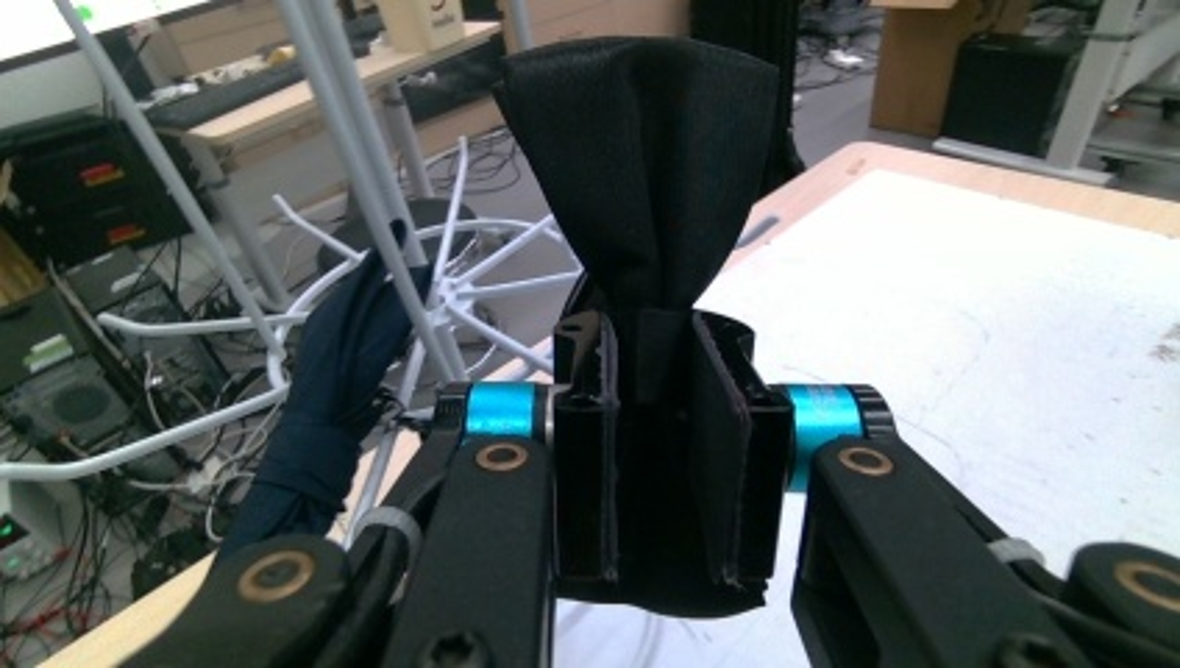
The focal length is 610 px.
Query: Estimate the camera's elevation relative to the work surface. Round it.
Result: It's 31 centimeters up.
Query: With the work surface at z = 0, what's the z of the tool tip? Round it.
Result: The drop is 23 centimeters.
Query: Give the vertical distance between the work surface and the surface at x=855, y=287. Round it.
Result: Its height is 0 centimeters.
